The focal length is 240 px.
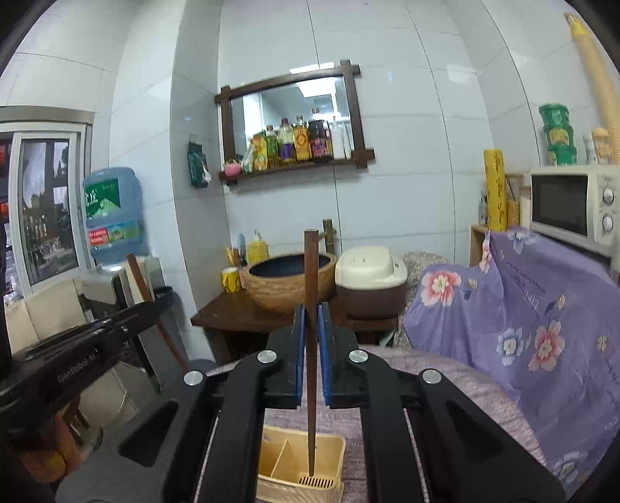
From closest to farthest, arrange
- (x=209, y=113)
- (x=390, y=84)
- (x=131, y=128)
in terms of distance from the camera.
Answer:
(x=131, y=128) → (x=390, y=84) → (x=209, y=113)

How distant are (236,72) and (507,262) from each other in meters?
1.648

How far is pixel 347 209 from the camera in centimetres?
113.0

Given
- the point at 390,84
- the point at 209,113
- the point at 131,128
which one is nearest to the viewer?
the point at 131,128

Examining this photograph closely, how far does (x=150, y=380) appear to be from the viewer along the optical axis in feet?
2.402

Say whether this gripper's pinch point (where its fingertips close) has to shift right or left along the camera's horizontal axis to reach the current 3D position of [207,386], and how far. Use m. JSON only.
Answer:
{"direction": "left", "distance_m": 0.035}

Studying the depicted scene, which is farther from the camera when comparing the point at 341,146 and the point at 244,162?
the point at 244,162

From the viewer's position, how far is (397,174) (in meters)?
1.049

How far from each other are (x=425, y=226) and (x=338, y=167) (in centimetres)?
51.8

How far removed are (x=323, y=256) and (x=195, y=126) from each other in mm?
873

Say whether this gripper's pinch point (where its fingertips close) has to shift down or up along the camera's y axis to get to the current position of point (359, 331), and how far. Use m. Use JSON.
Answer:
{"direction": "down", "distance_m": 0.225}

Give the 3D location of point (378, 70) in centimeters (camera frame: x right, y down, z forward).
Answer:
(34.6, -92.2, 92.8)

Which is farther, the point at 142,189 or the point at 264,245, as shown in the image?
the point at 264,245

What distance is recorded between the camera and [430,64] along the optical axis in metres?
0.857

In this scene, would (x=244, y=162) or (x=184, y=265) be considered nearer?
(x=184, y=265)

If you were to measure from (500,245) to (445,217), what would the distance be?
0.345 m

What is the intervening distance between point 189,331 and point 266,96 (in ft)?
4.104

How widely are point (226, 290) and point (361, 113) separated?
43.73 inches

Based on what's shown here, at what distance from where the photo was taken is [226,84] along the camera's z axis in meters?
1.071

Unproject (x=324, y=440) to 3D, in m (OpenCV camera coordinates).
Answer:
(0.016, 0.215, 0.204)

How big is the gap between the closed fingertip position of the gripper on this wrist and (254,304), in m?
0.885

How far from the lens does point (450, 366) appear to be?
0.425 meters

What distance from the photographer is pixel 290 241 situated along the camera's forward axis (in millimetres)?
1213

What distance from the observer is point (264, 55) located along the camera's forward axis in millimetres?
995

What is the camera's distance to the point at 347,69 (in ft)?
3.011

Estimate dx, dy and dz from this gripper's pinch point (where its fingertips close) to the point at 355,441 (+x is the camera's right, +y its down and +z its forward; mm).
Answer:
(78, 296, 178)

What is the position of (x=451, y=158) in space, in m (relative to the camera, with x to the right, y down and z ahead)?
(0.705, -0.459, 0.975)
